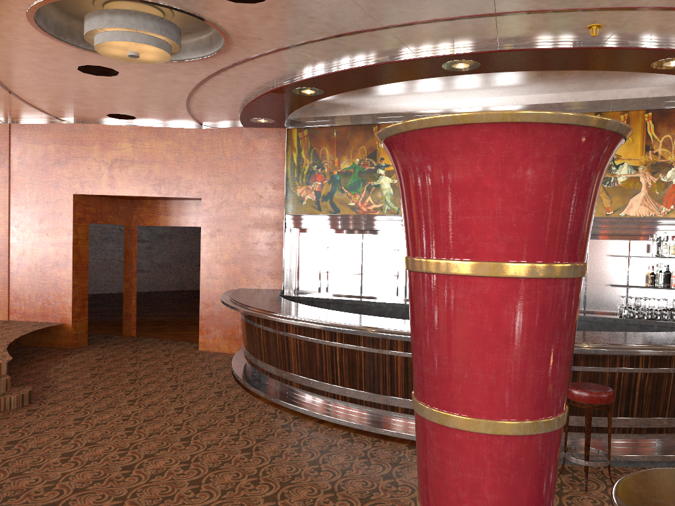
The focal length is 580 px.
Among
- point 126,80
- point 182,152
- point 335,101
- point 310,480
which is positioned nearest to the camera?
point 310,480

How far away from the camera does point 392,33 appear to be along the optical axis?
494 centimetres

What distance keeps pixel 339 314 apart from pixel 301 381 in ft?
2.69

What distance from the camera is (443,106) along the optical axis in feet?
26.5

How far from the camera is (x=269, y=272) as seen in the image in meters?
9.11

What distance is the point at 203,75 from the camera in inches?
252

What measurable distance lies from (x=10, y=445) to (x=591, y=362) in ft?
16.5

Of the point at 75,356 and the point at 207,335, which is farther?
the point at 207,335

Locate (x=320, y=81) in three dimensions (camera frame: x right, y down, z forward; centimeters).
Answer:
(-19, -193, 628)

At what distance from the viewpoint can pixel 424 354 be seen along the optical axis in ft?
2.94

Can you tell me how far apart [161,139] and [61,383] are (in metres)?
4.07

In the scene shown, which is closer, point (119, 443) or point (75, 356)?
point (119, 443)

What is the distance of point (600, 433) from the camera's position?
16.6ft

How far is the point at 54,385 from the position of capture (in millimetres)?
7026

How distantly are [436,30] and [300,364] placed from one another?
140 inches

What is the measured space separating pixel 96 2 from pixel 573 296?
17.2ft

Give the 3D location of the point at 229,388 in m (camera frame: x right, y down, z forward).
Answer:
(-1.32, 1.55, 7.12)

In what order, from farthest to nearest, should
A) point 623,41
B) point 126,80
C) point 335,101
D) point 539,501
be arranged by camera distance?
point 335,101, point 126,80, point 623,41, point 539,501

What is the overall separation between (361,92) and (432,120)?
7.27m

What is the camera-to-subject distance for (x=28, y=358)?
27.9ft

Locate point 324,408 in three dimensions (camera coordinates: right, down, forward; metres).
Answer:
(-0.13, 1.52, 6.06)

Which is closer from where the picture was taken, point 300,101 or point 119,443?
point 119,443

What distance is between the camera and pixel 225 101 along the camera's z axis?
25.0ft
